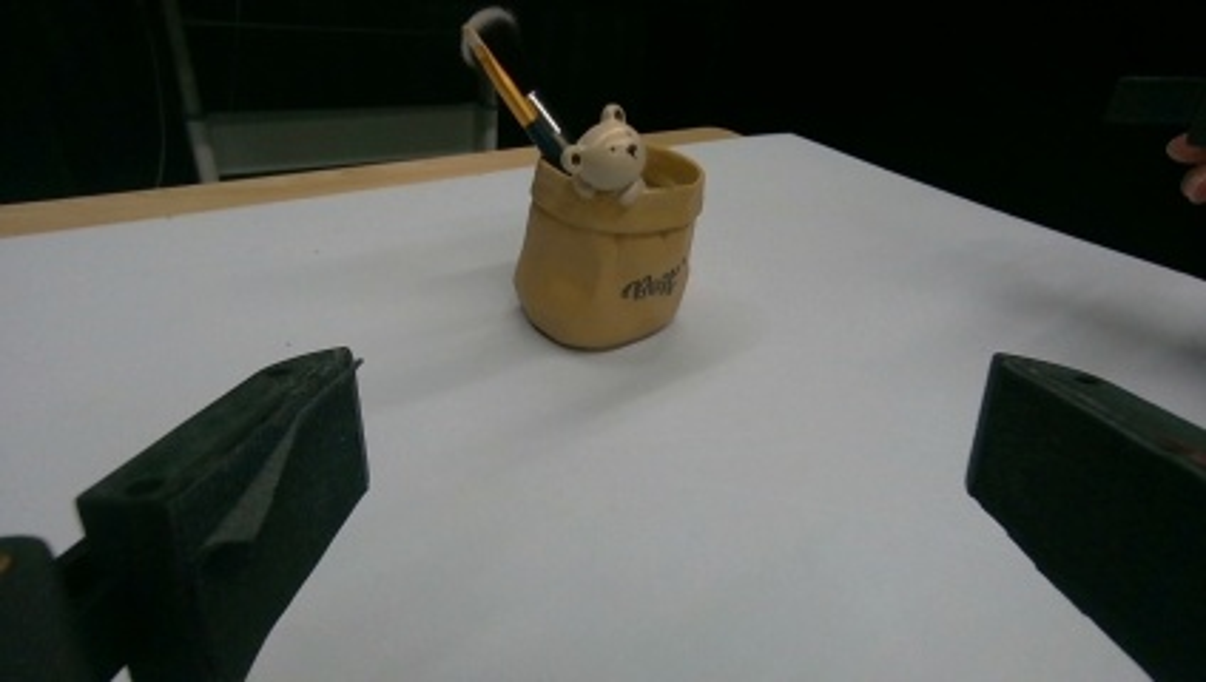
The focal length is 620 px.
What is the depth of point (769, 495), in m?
0.226
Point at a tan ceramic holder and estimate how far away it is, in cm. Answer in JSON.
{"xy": [604, 257], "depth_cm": 26.2}
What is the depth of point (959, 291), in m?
0.398
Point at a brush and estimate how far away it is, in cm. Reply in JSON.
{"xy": [490, 49], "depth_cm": 26.0}
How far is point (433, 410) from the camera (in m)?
0.242
